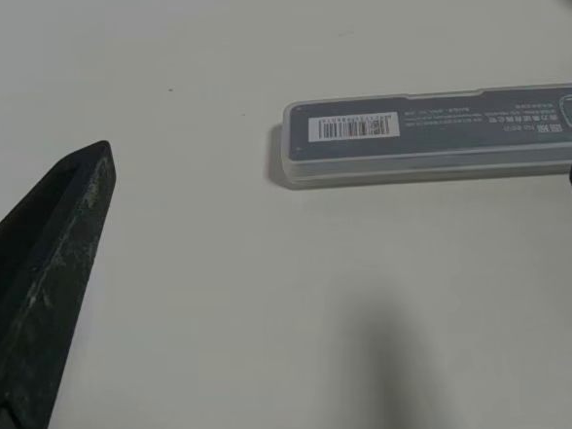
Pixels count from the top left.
Guess how far the surface at 264,143 is from the lens.
[A] 3 inches
[B] 10 inches
[C] 6 inches
[D] 18 inches

B

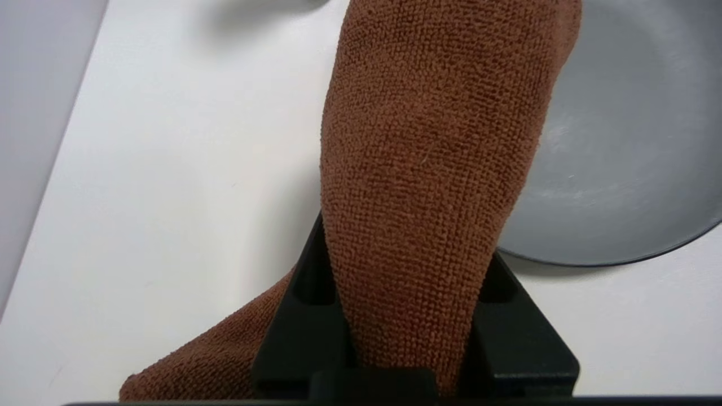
Guess how far the surface at 264,36 is from the lens.
[A] 4 inches
[B] 18 inches
[C] 11 inches
[D] 6 inches

C

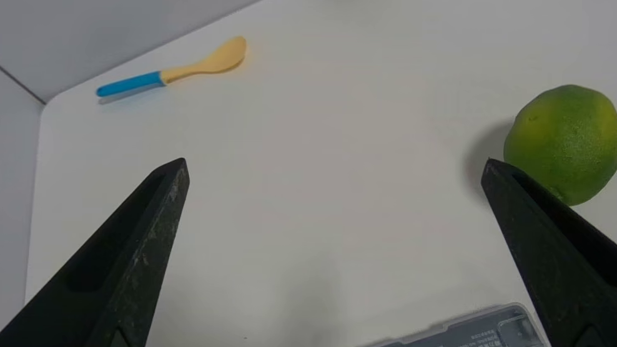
Guess how far the surface at 557,75 is from the lens.
[A] 2 inches
[B] 13 inches
[C] 3 inches
[D] 7 inches

B

